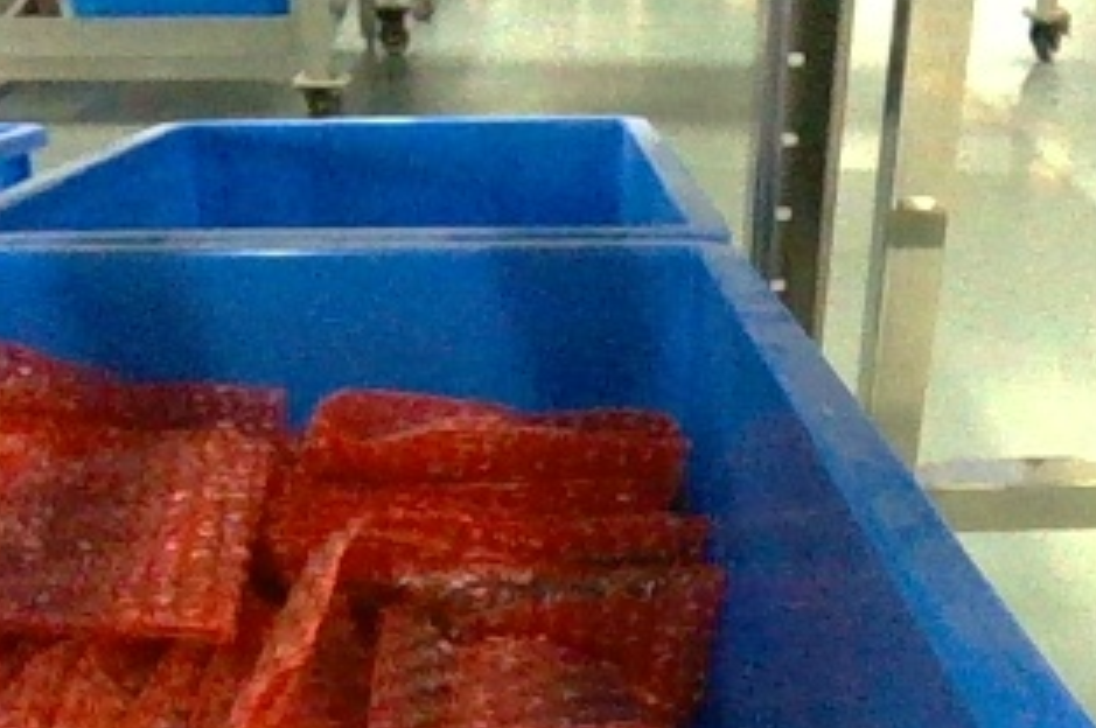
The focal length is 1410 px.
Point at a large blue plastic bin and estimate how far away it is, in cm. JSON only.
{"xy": [523, 155], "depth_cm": 100.3}
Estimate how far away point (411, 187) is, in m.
1.003
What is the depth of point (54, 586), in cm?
42.6
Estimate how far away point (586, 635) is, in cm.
47.3
